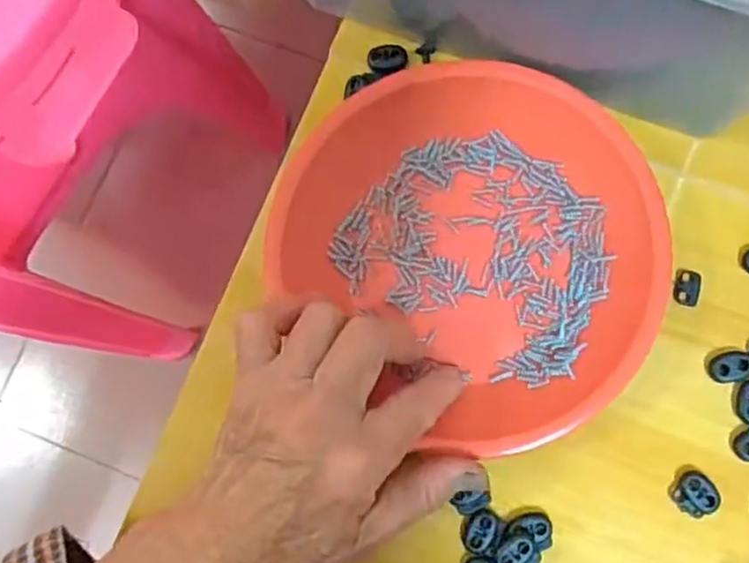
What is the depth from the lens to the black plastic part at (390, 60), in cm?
36.8
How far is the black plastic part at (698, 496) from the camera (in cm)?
32.8
